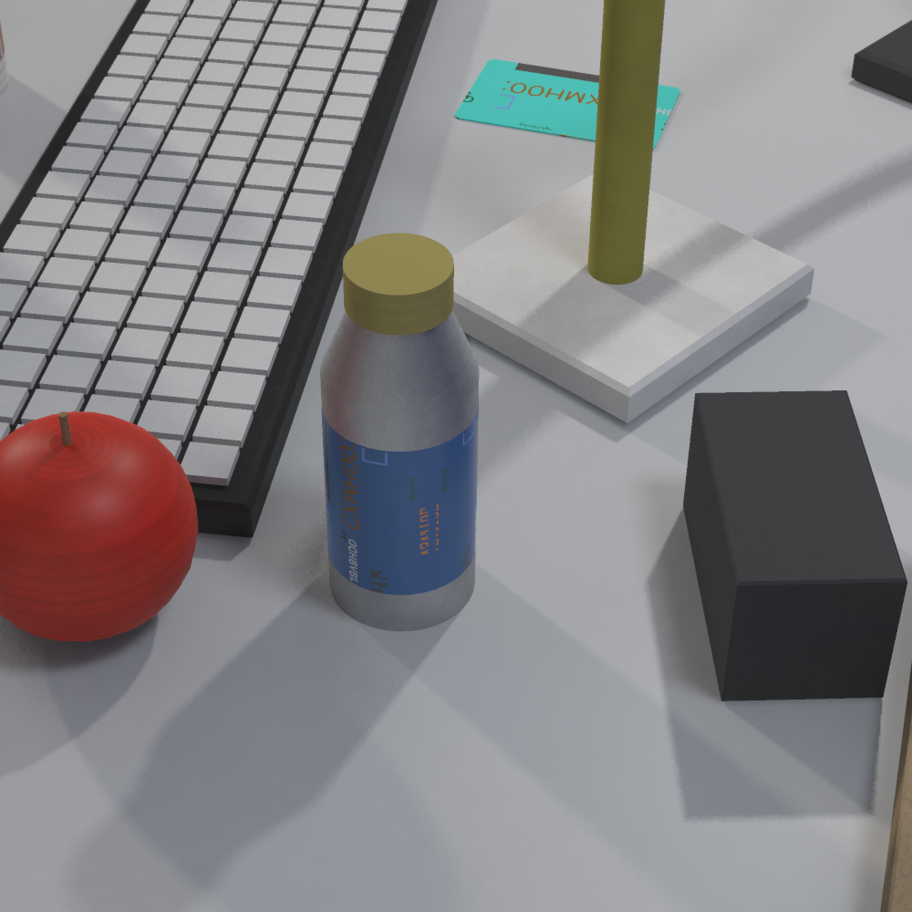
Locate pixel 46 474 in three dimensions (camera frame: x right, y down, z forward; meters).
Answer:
(-0.114, 0.005, 0.541)

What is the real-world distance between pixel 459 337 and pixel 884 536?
0.131 m

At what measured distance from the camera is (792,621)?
540 mm

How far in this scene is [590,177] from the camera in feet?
2.471

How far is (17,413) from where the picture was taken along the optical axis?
63.7cm

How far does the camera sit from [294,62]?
0.825 metres

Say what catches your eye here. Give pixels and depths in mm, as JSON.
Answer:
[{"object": "card", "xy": [545, 100], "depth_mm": 828}, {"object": "box", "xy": [791, 547], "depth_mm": 542}]

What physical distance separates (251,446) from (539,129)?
247mm

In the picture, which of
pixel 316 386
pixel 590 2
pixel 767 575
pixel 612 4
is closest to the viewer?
pixel 767 575

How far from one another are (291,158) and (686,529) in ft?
0.789

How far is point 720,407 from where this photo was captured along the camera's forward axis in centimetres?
59.0

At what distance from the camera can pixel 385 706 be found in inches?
21.98

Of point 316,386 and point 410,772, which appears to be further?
point 316,386

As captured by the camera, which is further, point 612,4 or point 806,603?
point 612,4

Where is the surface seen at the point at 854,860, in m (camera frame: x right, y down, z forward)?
(0.105, 0.107, 0.517)

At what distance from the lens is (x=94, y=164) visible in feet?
2.473

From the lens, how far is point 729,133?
0.810 m

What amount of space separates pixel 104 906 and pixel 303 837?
0.055m
